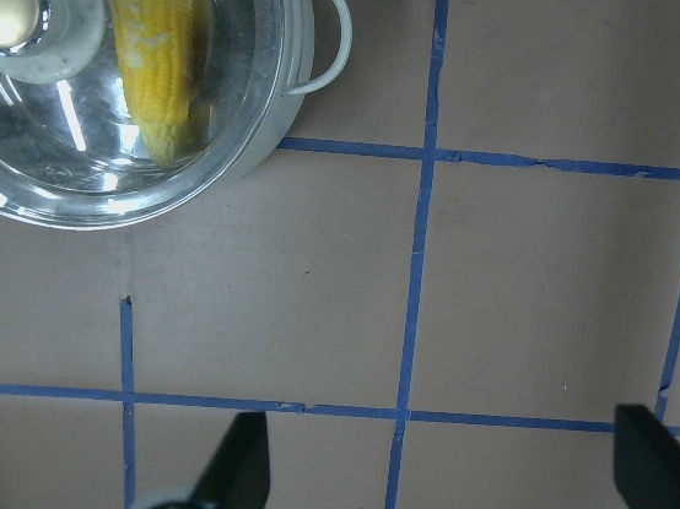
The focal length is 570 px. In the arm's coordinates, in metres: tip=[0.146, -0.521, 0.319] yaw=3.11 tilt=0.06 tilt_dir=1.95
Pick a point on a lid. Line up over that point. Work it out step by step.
Lid: pixel (140, 52)
Spot straight below the gripper: (401, 221)
Offset right in the image ≈ -0.162 m
Offset up in the image ≈ 0.129 m
Image right, in the arm's axes = (cos(yaw), sin(yaw)) = (cos(3.11), sin(3.11)) = (-1.000, 0.032)
Image up, in the arm's axes = (-sin(yaw), cos(yaw)) = (-0.032, -1.000)
Move = offset right * image right + offset up * image up = -0.162 * (-1.000, 0.032) + 0.129 * (-0.032, -1.000) = (0.158, -0.134) m
Target = tip + move = (0.146, -0.521) + (0.158, -0.134) = (0.304, -0.655) m
Length of the move = sqrt(0.158^2 + (-0.134)^2) = 0.207 m
Lined up already (within 0.02 m)? 0.207 >= 0.02, so no
